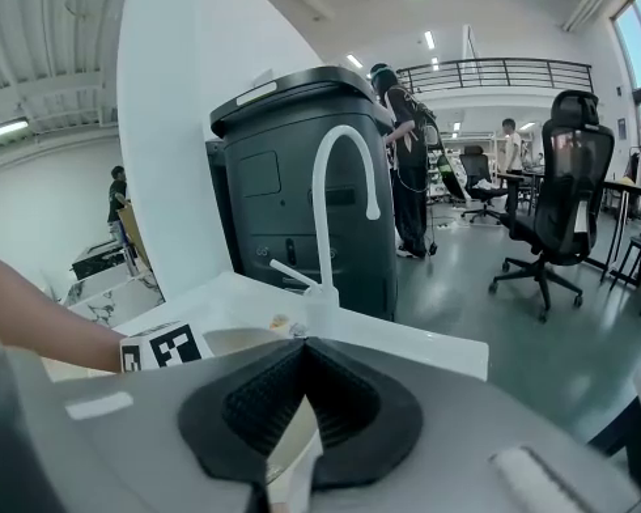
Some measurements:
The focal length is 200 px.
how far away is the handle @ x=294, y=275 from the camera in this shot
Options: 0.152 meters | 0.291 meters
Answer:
0.291 meters
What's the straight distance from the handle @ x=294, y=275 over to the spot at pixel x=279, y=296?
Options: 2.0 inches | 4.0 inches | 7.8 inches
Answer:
7.8 inches
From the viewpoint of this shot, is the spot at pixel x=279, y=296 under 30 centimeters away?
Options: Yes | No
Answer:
No
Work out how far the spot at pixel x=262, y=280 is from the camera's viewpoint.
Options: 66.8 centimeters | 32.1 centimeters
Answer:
66.8 centimeters
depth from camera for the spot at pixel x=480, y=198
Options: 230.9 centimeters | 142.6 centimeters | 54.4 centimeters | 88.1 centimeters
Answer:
230.9 centimeters
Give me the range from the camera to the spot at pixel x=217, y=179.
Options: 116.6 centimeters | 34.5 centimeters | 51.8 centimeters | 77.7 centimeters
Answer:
77.7 centimeters
